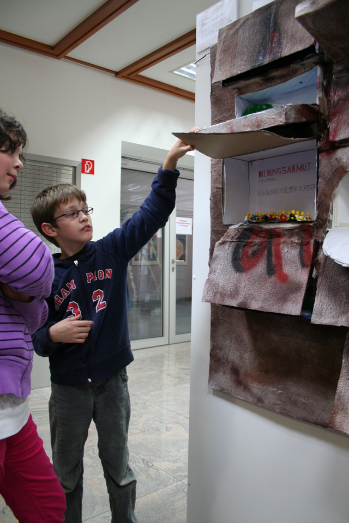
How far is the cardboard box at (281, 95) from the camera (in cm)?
118.9
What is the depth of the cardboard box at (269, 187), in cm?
125.7
